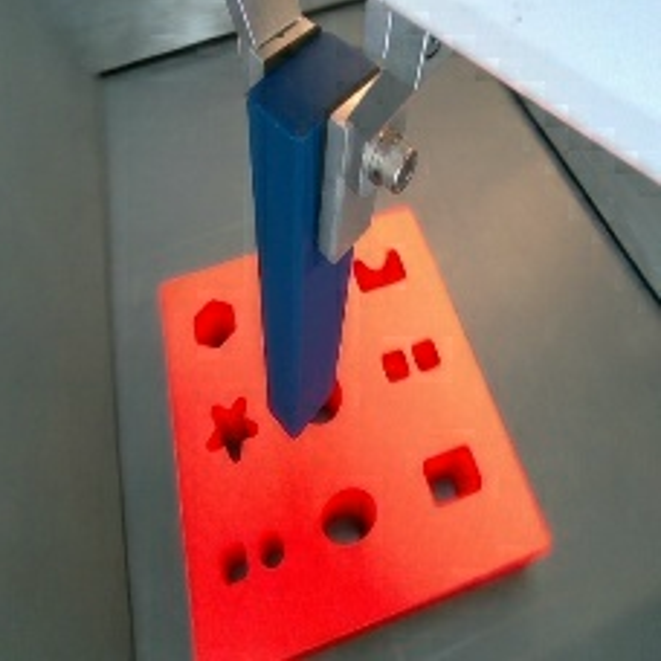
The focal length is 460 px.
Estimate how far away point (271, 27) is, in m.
0.121
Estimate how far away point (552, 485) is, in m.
0.349
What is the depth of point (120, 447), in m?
0.381
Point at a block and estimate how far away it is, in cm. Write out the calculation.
Pixel: (407, 488)
Endpoints: (181, 486), (487, 384)
Size in the image = √((487 - 181)² + (486 - 384)²) = 323 px
Physical size ≈ 22.8 cm
Depth = focal length · physical size / size in the image = 460 · 22.8 / 323 = 32.5 cm
